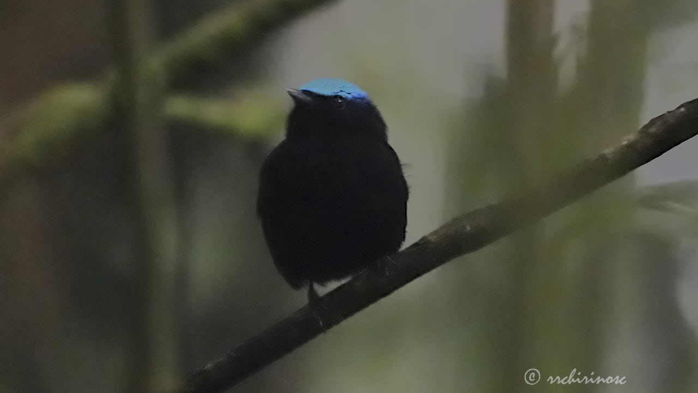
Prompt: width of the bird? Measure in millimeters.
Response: 45

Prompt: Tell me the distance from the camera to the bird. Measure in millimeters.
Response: 219

